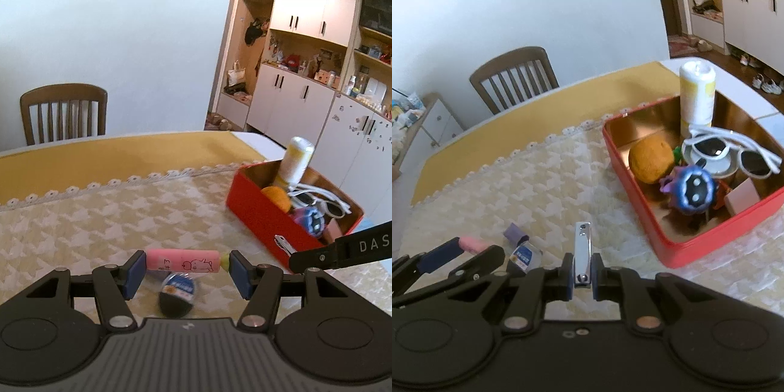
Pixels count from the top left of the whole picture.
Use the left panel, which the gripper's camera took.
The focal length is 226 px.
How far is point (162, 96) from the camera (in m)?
1.16
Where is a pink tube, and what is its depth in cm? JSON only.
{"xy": [182, 261], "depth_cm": 14.6}
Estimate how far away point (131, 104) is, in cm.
109.9
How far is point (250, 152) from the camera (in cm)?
53.9
